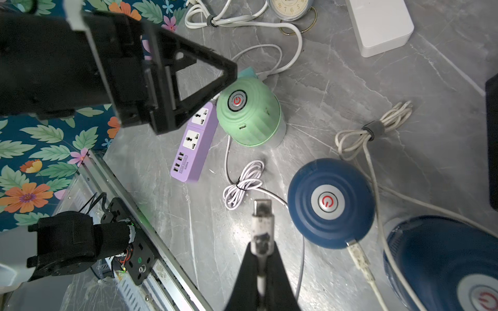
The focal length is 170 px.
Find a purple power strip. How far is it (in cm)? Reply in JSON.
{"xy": [185, 171], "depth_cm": 34.4}
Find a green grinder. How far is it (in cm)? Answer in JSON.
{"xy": [249, 113], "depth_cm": 21.4}
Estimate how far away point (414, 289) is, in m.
0.134
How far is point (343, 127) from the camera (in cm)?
27.9
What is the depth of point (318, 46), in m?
0.326
